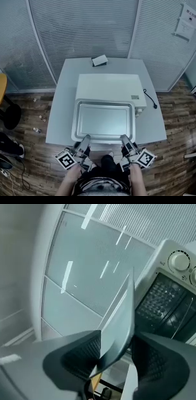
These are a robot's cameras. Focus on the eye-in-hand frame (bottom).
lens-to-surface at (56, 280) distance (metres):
1.53
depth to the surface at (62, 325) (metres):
1.94
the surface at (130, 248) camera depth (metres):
0.84
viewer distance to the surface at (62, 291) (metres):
1.54
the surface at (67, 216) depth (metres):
1.00
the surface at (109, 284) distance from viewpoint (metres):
1.12
